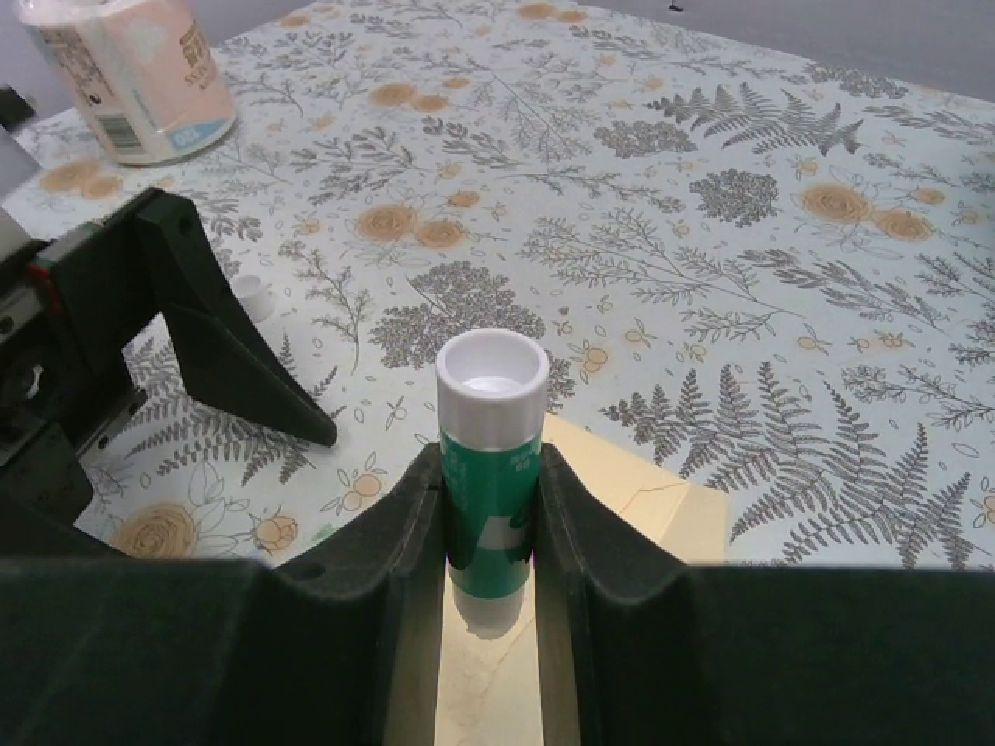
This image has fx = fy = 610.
The envelope @ <488, 676> and the glue stick @ <492, 372> are 158 mm apart.
To grasp the glue stick @ <492, 372>, the gripper must open about 18 mm.
Depth comparison of the small white cap @ <254, 294> and the envelope: the farther is the small white cap.
